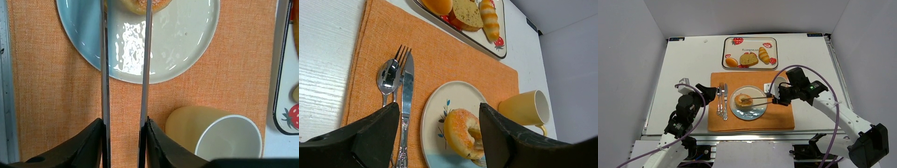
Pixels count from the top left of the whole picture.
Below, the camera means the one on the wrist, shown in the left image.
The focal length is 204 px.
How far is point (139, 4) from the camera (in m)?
0.216
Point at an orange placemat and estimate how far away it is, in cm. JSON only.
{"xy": [44, 103], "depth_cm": 24.8}
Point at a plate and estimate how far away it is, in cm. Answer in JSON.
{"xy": [187, 40], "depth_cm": 27.5}
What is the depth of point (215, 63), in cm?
29.6
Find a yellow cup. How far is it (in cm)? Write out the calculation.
Location: (216, 133)
Opposite edges: (165, 122), (261, 146)
Size in the image = sqrt((261 - 165)**2 + (146 - 122)**2) = 99 px
Real size ~ 11.5 cm
Depth = focal length * real size / size in the image = 204 * 11.5 / 99 = 23.7 cm
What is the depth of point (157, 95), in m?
0.284
